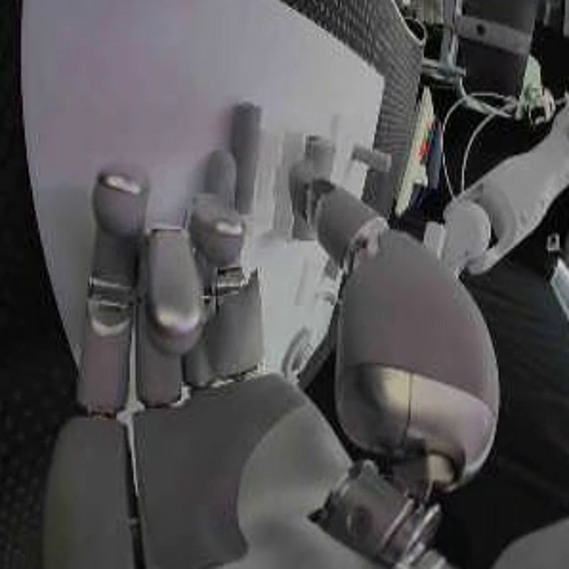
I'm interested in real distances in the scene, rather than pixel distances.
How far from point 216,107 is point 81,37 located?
71 millimetres

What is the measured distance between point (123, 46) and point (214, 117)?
2.16 inches

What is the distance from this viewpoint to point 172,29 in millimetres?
77

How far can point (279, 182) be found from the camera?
6.72 inches

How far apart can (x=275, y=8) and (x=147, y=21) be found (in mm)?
83

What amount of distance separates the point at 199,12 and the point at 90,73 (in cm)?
5.4

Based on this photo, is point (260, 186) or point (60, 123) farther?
point (260, 186)

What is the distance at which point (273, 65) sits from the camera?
5.14 inches

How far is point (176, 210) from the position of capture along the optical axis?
118 mm

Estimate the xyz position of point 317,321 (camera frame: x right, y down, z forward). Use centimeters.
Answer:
(5.4, 4.8, 41.2)

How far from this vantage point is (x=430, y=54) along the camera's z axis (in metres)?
1.38

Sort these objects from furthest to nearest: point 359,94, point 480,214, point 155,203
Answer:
point 480,214 > point 359,94 > point 155,203

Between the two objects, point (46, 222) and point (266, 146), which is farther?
point (266, 146)

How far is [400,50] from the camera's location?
32.8 cm

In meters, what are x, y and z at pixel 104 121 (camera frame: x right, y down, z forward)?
(-0.068, -0.047, 0.073)

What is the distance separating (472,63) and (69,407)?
4.676ft

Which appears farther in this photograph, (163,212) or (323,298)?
(323,298)

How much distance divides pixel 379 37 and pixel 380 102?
80mm

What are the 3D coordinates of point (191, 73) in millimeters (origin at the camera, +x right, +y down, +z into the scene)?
(-41, -75, 93)

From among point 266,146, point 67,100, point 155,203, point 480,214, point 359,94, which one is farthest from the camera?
point 480,214

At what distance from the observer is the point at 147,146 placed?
0.303 feet

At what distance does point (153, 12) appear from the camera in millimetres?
67

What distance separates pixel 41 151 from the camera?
0.06 m
